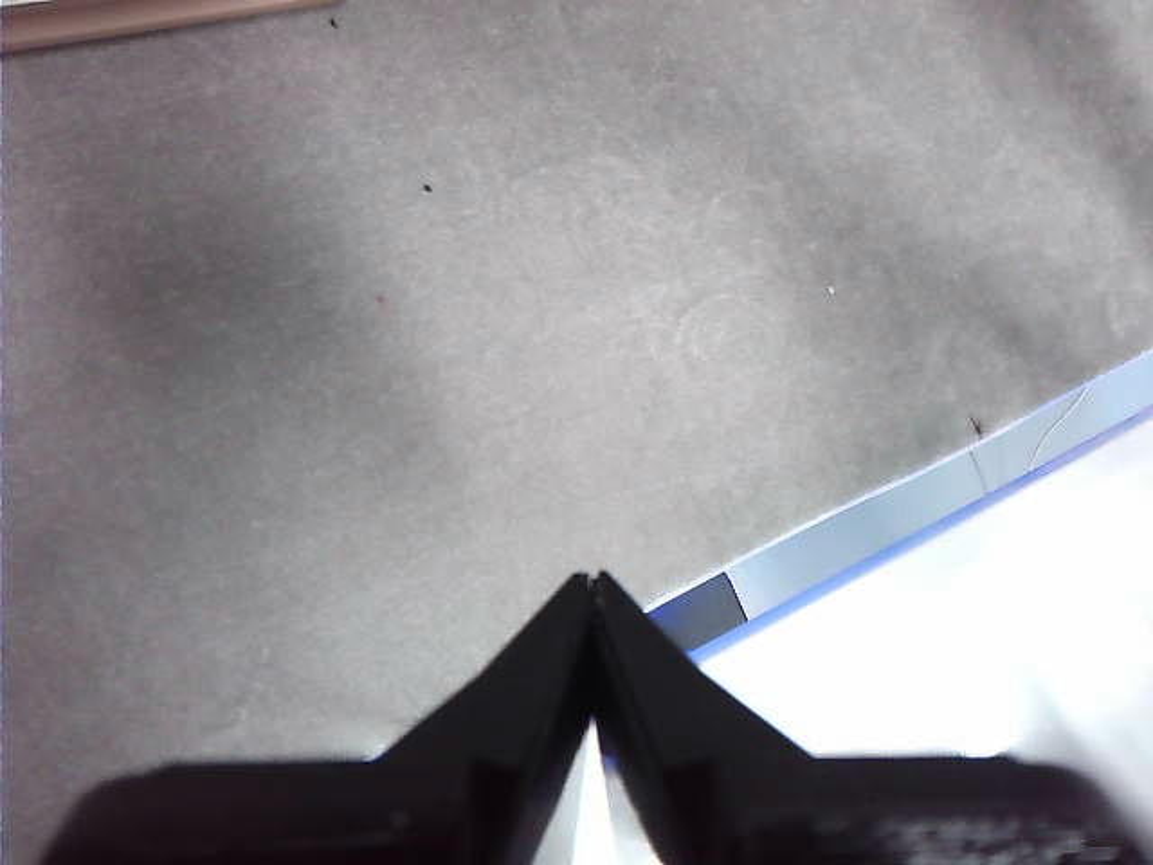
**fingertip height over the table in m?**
Approximately 0.181 m.

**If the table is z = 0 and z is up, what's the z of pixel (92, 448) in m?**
Approximately 0.000 m.

